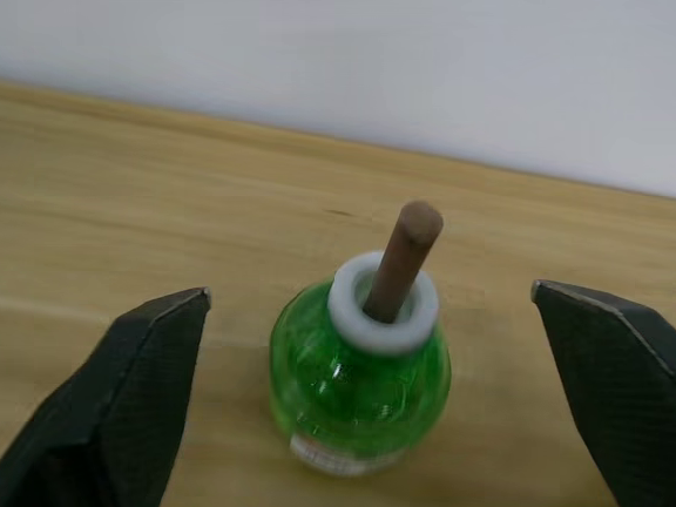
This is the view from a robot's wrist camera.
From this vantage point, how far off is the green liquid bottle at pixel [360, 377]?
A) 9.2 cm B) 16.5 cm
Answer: A)
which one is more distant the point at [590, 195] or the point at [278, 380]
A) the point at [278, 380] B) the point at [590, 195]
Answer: B)
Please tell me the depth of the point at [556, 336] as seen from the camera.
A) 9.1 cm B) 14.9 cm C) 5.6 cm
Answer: A)
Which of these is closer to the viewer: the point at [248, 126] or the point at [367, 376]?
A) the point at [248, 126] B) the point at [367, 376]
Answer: B)
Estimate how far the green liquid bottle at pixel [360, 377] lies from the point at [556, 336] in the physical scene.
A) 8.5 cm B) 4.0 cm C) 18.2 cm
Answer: B)
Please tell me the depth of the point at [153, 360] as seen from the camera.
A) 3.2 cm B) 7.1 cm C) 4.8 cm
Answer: B)
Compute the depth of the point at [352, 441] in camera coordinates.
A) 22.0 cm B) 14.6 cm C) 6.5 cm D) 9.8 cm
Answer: D)
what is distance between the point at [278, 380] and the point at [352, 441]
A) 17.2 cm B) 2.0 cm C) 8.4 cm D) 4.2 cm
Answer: B)
